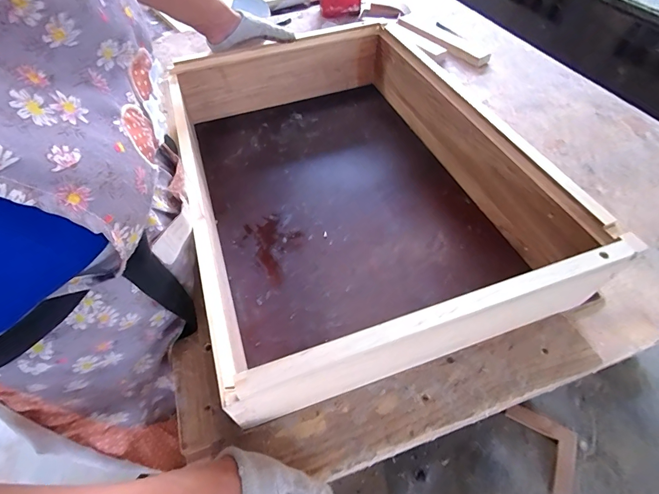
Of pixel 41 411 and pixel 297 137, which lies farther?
pixel 297 137

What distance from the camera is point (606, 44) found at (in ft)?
2.999

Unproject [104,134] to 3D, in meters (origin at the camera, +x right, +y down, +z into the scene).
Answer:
(-0.130, -0.065, 0.195)

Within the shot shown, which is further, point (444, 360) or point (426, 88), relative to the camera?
point (426, 88)

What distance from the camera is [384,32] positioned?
24.61 inches

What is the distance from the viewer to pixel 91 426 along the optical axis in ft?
1.155

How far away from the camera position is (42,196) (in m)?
0.157

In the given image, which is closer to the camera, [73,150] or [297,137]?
[73,150]

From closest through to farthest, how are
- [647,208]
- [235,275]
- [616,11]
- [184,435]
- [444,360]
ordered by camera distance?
[184,435], [444,360], [235,275], [647,208], [616,11]

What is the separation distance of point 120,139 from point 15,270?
0.090 metres

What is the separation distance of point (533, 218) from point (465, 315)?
8.20 inches

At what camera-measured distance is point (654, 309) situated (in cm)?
45.2

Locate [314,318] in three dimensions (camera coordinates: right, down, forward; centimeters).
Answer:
(-1.9, 8.3, 43.2)

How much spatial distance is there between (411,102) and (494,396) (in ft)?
1.502

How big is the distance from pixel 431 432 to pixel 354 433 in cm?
7.4

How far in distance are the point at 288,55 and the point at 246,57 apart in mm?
75

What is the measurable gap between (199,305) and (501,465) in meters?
0.973

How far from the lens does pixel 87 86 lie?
7.77 inches

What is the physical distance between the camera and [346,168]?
0.586 m

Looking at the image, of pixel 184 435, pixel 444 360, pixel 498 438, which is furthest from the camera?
pixel 498 438

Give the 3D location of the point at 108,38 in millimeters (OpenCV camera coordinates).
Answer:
(-134, -126, 200)

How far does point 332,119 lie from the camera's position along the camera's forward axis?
665mm

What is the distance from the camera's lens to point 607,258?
0.343m
